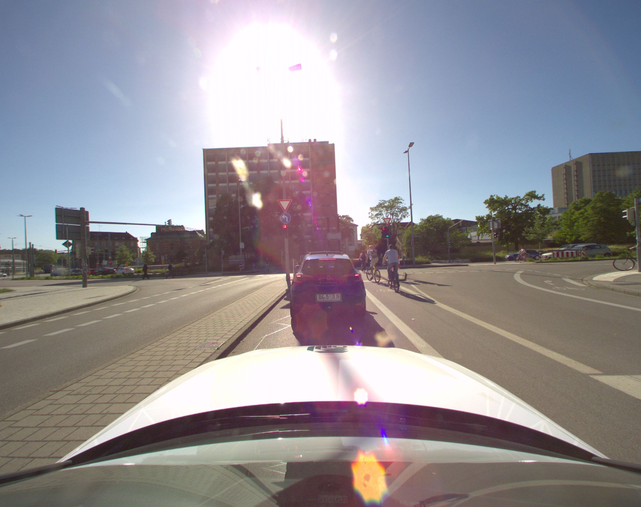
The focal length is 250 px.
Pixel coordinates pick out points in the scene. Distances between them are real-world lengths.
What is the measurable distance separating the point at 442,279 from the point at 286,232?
43.8 m

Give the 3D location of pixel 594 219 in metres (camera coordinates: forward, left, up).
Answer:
(45.60, -51.67, 6.23)

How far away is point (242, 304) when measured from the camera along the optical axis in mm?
7136

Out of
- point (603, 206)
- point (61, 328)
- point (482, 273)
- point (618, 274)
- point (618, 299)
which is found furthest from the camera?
point (603, 206)

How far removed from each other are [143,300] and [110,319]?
343cm

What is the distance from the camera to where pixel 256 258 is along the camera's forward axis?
6695cm

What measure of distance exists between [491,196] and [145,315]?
54207 millimetres

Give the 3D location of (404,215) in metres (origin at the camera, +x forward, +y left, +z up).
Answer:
(64.41, -22.25, 9.82)

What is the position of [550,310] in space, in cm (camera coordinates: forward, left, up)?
(612, -580, -142)

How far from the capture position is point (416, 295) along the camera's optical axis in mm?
8703

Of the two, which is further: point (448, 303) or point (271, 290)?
point (271, 290)

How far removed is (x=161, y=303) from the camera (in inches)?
350

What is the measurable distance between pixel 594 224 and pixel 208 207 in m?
94.8

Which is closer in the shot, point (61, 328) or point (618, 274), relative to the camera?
point (61, 328)

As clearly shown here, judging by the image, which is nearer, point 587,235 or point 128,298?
point 128,298

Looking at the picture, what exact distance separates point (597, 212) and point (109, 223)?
74708mm

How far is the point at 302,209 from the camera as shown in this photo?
184 feet

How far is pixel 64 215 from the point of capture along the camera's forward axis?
1875 centimetres

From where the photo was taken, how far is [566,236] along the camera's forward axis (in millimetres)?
45282

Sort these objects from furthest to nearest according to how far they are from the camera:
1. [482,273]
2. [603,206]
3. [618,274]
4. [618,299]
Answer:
[603,206] → [482,273] → [618,274] → [618,299]

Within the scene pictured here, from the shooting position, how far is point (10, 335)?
5.88 metres

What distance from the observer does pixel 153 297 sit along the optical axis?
10966mm

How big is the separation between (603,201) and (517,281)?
5725 centimetres
